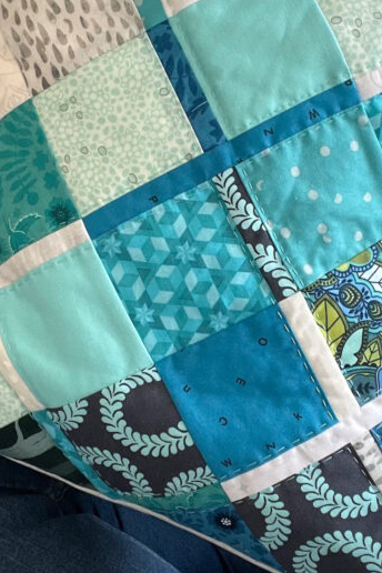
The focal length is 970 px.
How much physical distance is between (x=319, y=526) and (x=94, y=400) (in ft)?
0.48

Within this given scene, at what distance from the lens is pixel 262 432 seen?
1.80 feet

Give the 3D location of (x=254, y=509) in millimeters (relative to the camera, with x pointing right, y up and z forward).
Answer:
(37, -128, 559)

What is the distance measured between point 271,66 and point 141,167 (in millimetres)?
94

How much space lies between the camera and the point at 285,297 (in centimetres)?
55

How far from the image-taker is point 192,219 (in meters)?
0.55

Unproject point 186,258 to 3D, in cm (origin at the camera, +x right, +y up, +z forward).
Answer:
(0, 2, 55)

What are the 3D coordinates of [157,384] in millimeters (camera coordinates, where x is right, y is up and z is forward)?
(-19, -56, 555)

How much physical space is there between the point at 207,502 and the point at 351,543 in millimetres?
86

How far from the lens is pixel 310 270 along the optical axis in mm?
548

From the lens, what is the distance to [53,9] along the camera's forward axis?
0.57 m

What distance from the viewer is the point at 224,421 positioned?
1.81 feet

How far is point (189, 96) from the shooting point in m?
0.55

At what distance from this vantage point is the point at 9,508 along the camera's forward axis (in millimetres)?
677

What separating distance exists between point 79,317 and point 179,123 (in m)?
0.13

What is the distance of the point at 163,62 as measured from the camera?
1.82 ft

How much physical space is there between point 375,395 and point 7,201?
24cm

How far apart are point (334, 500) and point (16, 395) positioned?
196 mm
